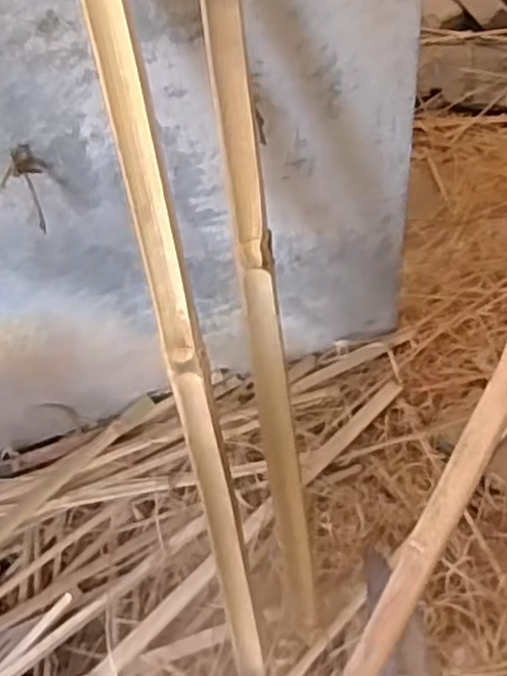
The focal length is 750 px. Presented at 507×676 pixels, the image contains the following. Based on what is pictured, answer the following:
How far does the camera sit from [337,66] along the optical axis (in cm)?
74.1

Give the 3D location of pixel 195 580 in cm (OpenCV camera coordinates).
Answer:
(-7.3, 30.4, 98.1)

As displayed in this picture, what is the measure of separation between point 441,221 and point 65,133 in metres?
0.811

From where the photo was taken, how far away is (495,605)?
2.960 feet

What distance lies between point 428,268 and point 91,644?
0.772 meters

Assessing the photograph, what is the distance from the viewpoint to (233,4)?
1.970 ft

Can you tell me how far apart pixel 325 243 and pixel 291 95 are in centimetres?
23.6

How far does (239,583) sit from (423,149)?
93.3 centimetres

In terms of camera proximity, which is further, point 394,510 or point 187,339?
point 394,510

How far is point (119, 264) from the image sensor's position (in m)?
0.898

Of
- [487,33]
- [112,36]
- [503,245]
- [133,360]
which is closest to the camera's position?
[112,36]

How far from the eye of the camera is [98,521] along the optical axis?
1.062 m

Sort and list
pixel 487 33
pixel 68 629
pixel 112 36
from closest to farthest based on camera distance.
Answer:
pixel 112 36, pixel 68 629, pixel 487 33

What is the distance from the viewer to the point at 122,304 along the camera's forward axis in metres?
0.949

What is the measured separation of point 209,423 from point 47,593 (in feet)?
1.369

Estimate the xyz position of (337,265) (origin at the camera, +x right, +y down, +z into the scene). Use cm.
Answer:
(11.2, -9.8, 98.5)

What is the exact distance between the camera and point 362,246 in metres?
0.968

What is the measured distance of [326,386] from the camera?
1.093 metres

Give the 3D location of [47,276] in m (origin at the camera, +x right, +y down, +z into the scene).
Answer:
(-0.238, -0.074, 0.866)

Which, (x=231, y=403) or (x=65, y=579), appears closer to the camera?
(x=65, y=579)

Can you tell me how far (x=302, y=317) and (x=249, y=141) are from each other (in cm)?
42.6

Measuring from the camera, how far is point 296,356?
1.115m

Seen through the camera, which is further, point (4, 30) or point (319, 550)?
point (319, 550)
